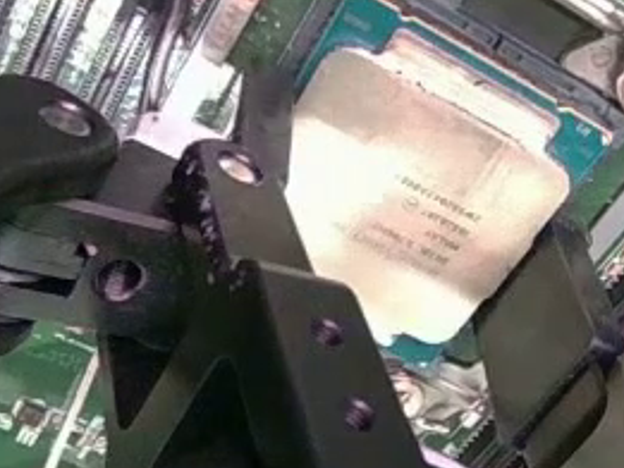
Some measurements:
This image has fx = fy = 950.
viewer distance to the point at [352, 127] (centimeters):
14.1
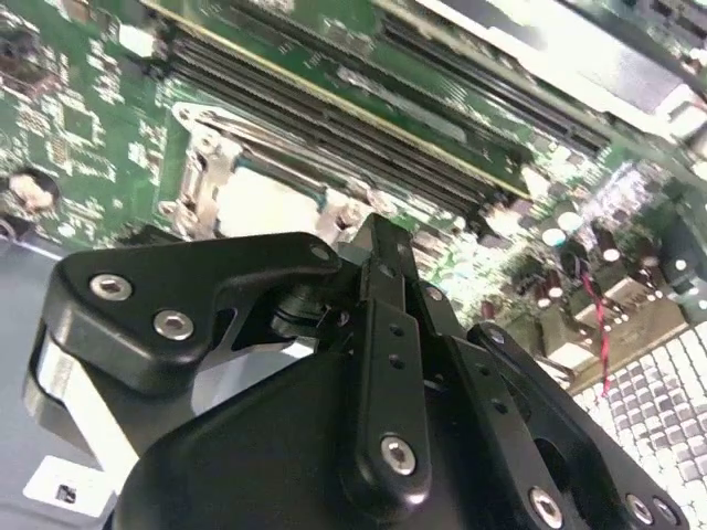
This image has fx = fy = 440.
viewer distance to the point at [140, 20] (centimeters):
14.1
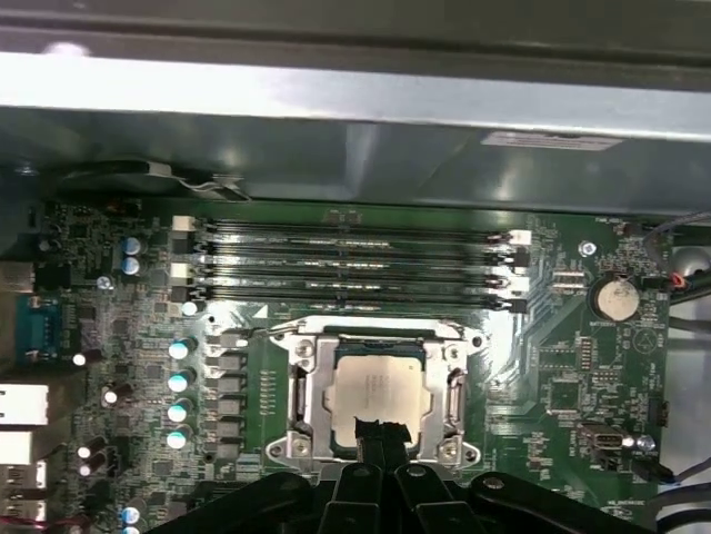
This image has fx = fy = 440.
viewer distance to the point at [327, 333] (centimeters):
20.7
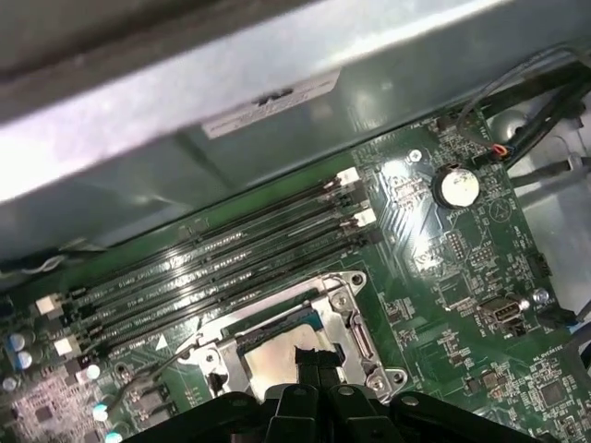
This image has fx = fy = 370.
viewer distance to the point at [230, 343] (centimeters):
17.8
